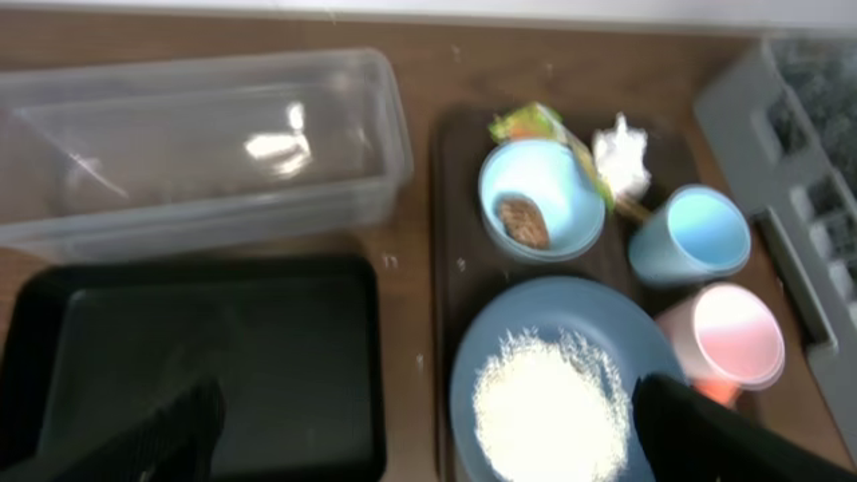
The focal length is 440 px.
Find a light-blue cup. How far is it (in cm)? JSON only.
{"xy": [683, 255], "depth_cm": 36.4}
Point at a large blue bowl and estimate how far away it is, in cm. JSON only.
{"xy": [555, 305], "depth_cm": 41.1}
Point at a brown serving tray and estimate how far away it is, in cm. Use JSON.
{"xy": [477, 272], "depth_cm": 42.1}
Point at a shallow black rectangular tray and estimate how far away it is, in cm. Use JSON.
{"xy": [129, 328], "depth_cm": 36.3}
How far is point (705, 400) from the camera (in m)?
0.076
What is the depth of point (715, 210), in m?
0.393
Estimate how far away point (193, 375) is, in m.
0.358
